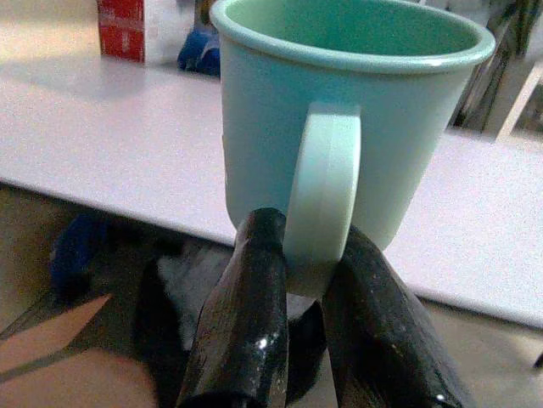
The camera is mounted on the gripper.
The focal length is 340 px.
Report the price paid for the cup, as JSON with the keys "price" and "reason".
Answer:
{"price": null, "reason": "The photo can't show what was paid for it"}
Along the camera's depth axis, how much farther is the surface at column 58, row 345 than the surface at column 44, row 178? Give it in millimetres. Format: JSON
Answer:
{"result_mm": 557}
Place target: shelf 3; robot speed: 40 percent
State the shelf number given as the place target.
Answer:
Shelf 3
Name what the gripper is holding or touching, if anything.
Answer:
The handle of a mug
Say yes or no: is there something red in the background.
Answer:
Yes, there is.
